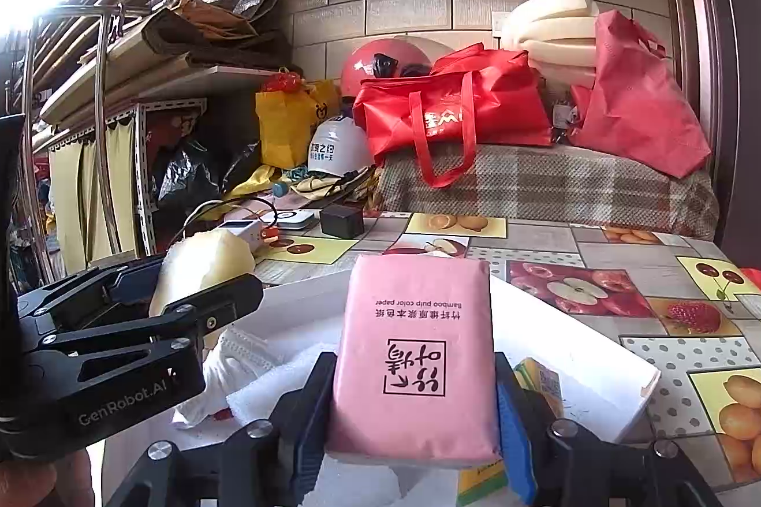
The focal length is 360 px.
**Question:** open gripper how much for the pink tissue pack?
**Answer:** 4.6 cm

